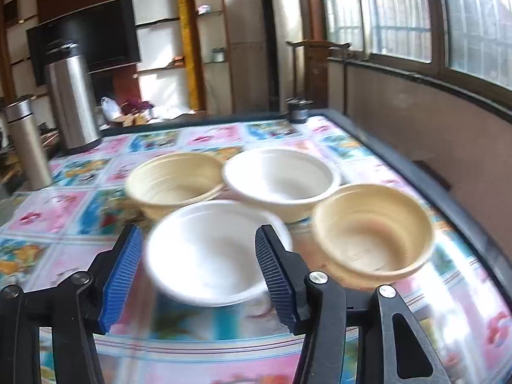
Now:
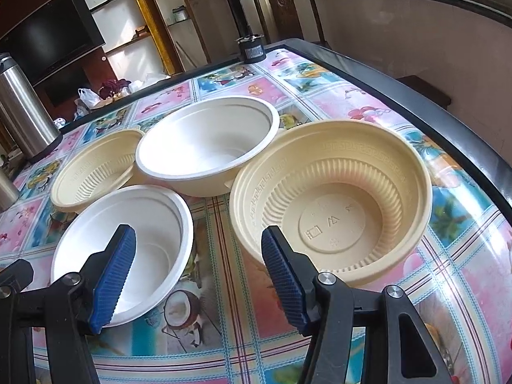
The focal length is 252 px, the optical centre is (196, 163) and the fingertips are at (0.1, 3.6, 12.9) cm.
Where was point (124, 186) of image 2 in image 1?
[216, 199]
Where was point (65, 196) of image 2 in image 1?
[138, 194]
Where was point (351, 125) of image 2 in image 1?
[387, 190]
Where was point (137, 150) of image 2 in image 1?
[224, 173]
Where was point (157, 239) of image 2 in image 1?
[242, 247]
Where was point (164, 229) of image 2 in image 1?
[249, 241]
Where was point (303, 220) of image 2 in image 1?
[347, 249]
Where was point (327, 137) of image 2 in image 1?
[370, 195]
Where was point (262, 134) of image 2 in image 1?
[318, 184]
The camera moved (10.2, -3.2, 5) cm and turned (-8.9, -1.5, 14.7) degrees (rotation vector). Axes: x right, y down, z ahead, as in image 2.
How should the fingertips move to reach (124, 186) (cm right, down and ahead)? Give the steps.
In image 1: (216, 199)
Lens distortion: small
Without the rotation = (216, 199) rotated by (8.9, 1.5, -14.7) degrees = (226, 153)
Parallax in x = 226 - 124 = 102 px
Pixels from centre = 226 - 196 = 30 px
Depth = (focal length * move right - pixels from centre * move ahead) / parallax = (252 * 10.2 - 30 * 5) / 102 = (2570.4 - 150) / 102 = 2420.4 / 102 = 23.7 cm
Right of the camera ≈ -7.0 cm
Down from the camera ≈ 2.2 cm
From the fingertips = (right, down, depth) - fingertips = (-7.0, 2.2, 23.7) - (0.1, 3.6, 12.9) = (-7.1, -1.4, 10.8) cm
Would closing now pinch that exact spot? no
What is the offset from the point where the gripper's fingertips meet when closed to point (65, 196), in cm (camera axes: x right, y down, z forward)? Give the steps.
In image 1: (138, 194)
Lens distortion: too large to triangulate
Depth by eye ≈ 29.0 cm
Right of the camera ≈ -16.8 cm
Down from the camera ≈ 4.2 cm
From the fingertips = (right, down, depth) - fingertips = (-16.8, 4.2, 29.0) - (0.1, 3.6, 12.9) = (-16.9, 0.6, 16.1) cm
Would closing now pinch that exact spot? no
